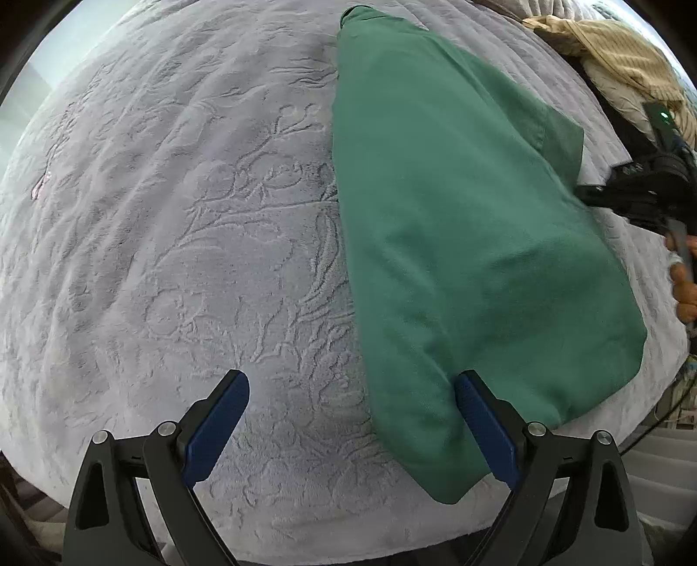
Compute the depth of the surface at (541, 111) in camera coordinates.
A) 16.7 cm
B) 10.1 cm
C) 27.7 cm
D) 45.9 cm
A
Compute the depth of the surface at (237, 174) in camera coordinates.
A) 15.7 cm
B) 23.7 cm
A
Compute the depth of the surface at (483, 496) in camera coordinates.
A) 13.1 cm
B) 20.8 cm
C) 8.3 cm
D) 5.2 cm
A
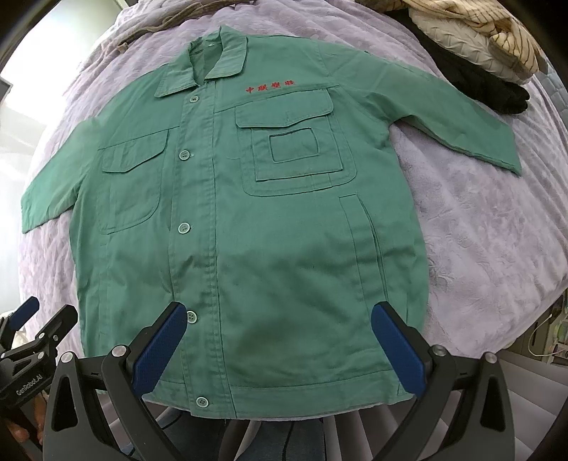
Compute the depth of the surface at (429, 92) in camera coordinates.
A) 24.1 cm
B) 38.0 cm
A
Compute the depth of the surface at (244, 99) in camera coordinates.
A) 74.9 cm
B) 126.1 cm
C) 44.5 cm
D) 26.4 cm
D
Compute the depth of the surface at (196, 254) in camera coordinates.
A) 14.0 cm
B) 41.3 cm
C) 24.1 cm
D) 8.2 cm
C
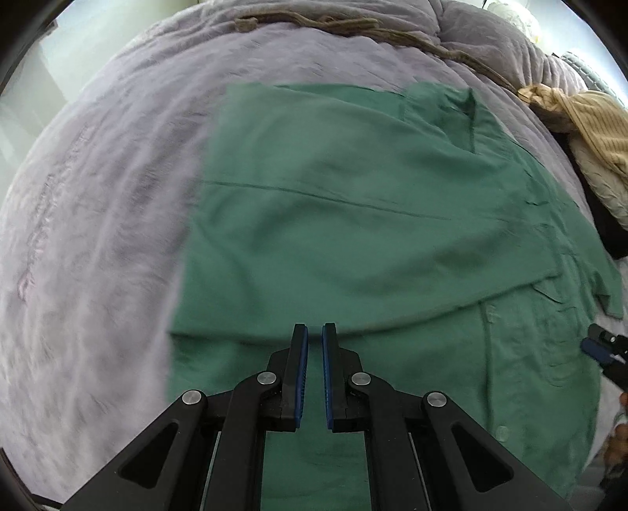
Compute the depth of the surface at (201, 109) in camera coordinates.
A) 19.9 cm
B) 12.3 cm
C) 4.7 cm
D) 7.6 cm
A
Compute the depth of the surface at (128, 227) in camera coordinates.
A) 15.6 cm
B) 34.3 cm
A
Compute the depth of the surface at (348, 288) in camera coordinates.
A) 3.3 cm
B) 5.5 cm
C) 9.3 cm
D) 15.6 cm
D
